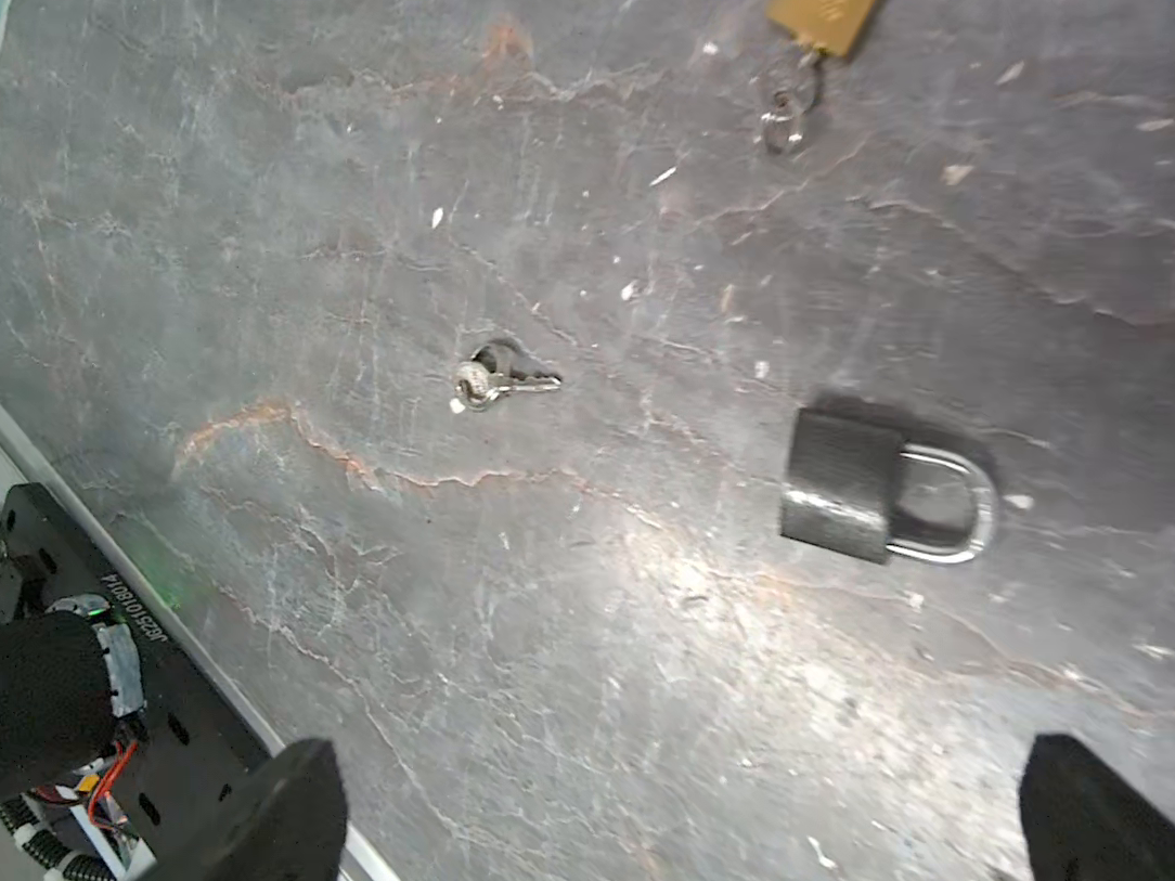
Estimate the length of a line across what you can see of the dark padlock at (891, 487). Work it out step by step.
True size ≈ 3.0 cm
Endpoints: (874, 562), (904, 434)
Apparent size = sqrt((904 - 874)^2 + (562 - 434)^2) = 131 px
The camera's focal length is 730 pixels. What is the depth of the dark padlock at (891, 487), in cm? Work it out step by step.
Distance from the camera = focal length * true size / apparent size = 730 * 3.0 / 131 = 16.7 cm
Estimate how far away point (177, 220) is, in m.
0.310
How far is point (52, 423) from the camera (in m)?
0.350
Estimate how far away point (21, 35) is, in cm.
36.1
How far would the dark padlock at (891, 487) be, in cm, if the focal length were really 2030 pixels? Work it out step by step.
Distance from the camera = focal length * true size / apparent size = 2030 * 3.0 / 131 = 46.5 cm
